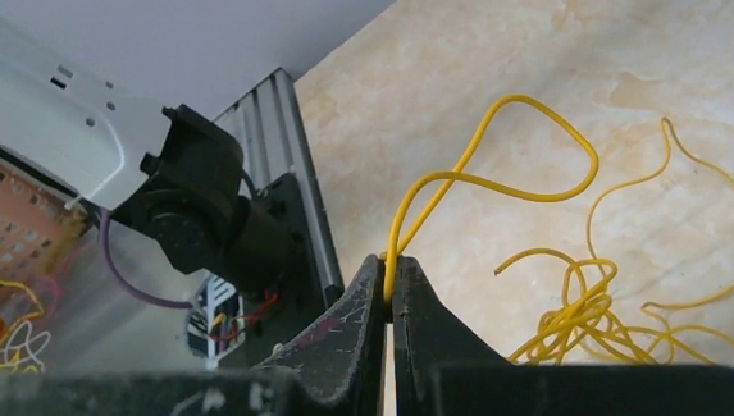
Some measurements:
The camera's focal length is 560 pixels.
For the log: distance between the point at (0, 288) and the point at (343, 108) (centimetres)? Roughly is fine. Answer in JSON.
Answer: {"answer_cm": 53}
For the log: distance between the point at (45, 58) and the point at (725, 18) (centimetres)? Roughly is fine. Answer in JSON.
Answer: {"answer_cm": 41}
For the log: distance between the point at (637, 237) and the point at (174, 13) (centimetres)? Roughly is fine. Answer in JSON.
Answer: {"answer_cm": 54}
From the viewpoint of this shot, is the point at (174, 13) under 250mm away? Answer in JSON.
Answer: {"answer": false}
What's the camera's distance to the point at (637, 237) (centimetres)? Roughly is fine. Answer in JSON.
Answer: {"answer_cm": 30}
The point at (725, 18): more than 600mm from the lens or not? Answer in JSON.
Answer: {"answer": false}
